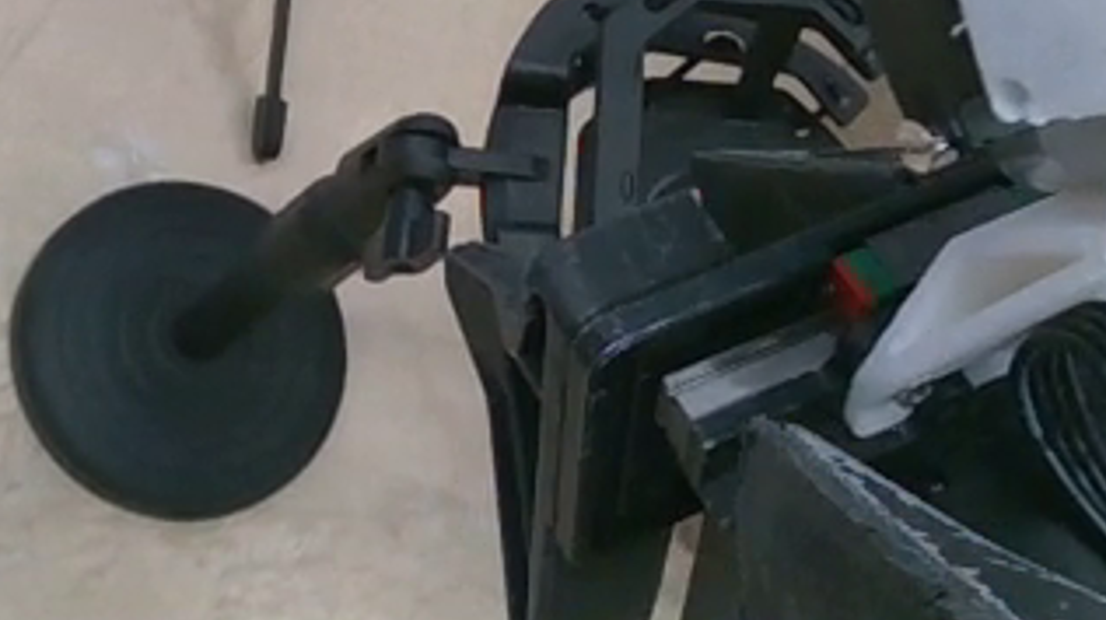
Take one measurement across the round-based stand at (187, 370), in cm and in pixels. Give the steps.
Real size ≈ 10.8 cm
Endpoints: (72, 217), (276, 489)
Size in pixels = sqrt((276 - 72)^2 + (489 - 217)^2) = 340 px
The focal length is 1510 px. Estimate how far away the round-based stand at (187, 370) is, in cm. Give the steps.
Depth = focal length * real size / size in pixels = 1510 * 10.8 / 340 = 48.0 cm
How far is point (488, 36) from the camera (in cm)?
58.3
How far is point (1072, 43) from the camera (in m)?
0.111
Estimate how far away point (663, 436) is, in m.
0.177
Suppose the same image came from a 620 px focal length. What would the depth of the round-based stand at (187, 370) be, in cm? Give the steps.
Depth = focal length * real size / size in pixels = 620 * 10.8 / 340 = 19.7 cm
